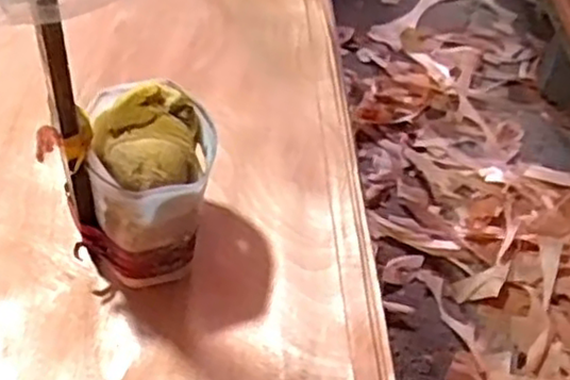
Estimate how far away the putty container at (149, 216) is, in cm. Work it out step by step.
Opposite edges: (136, 83), (131, 286)
Actual span ≈ 18.3 cm
Span in the image = √((136 - 131)² + (286 - 83)²) = 203 px
Focal length ≈ 730 px
Distance from the camera = focal length × actual span / span in the image = 730 × 18.3 / 203 = 65.8 cm
